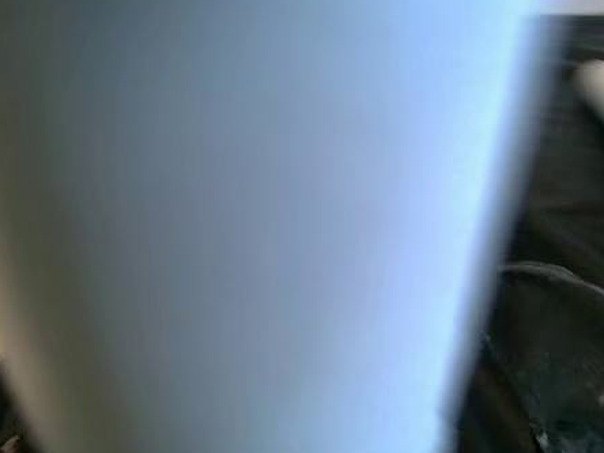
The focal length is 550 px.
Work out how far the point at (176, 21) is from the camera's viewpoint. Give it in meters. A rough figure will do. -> Seen from the camera, the point at (176, 21) lies at a depth of 0.04 meters.
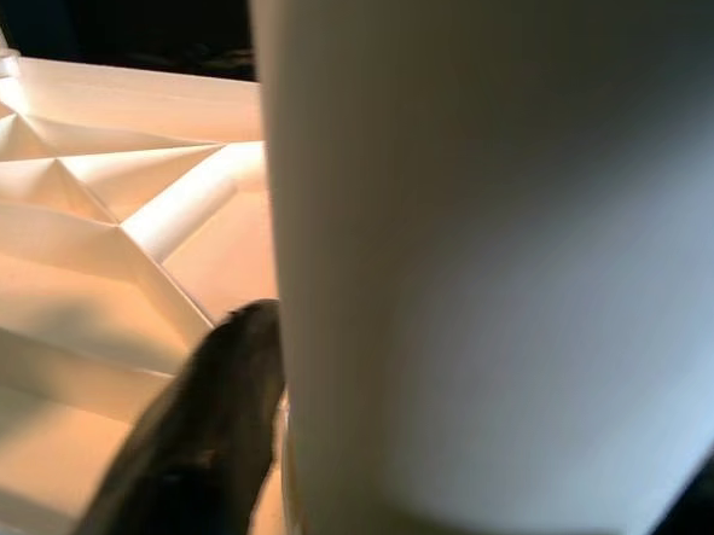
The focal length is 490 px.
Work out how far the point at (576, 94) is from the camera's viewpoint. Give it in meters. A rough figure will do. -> Seen from the camera, the point at (576, 94) lies at a depth of 0.04 meters.
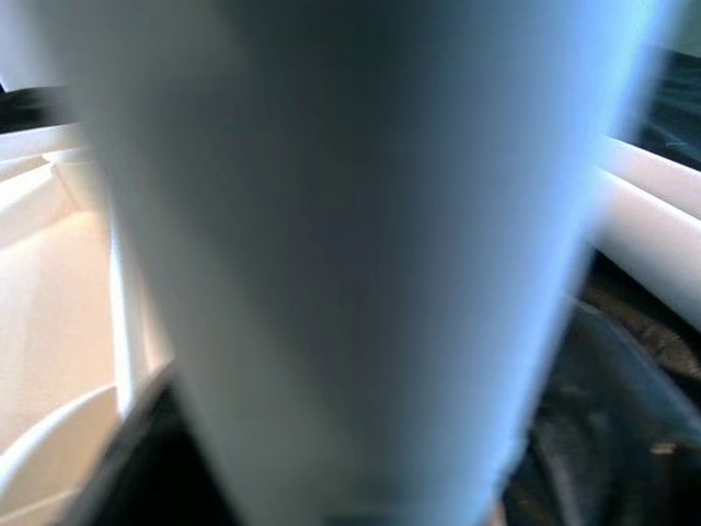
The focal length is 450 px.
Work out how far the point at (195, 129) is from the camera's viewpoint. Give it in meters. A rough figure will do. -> Seen from the camera, the point at (195, 129) lies at a depth of 0.05 meters.
